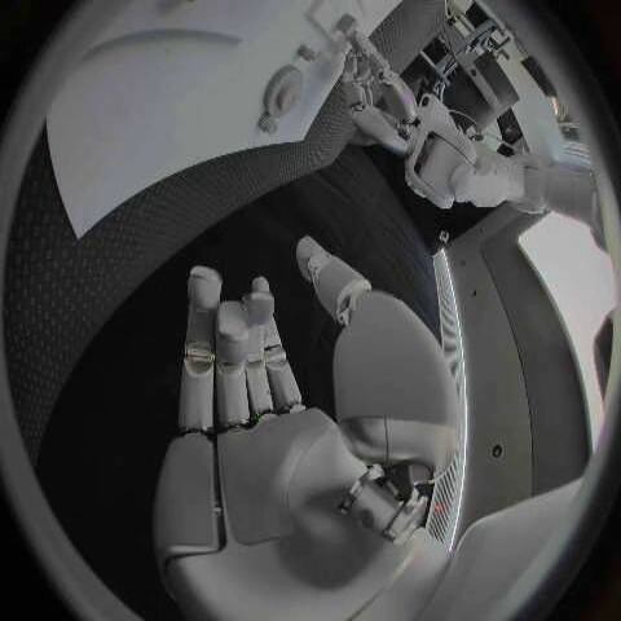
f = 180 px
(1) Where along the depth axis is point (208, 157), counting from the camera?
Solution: 156 mm
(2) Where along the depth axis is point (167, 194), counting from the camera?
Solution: 142 mm
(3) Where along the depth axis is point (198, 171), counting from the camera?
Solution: 162 mm
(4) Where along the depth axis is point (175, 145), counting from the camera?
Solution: 108 mm
